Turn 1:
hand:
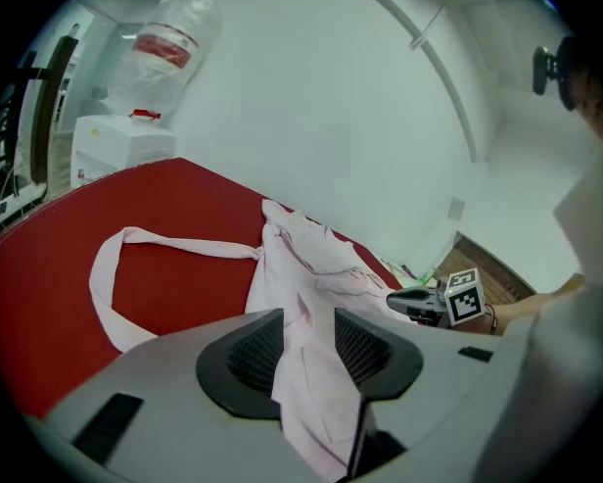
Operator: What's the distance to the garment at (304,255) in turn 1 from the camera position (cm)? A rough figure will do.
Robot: It's about 36 cm away.
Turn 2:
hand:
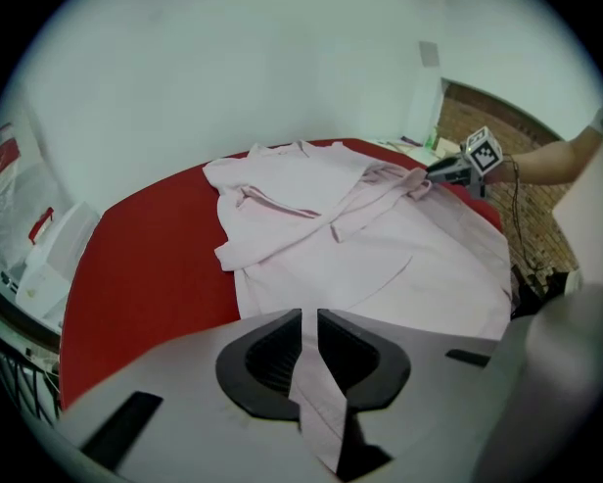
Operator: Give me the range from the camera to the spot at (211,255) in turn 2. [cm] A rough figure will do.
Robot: I'd estimate 17 cm.
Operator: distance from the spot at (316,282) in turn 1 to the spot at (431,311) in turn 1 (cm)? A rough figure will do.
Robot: Somewhere around 23 cm.
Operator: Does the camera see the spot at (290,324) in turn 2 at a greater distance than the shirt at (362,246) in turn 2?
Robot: no
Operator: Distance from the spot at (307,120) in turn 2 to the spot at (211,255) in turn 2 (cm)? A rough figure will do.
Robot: Roughly 65 cm.
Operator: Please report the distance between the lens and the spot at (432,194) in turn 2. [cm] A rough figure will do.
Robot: Its depth is about 28 cm.
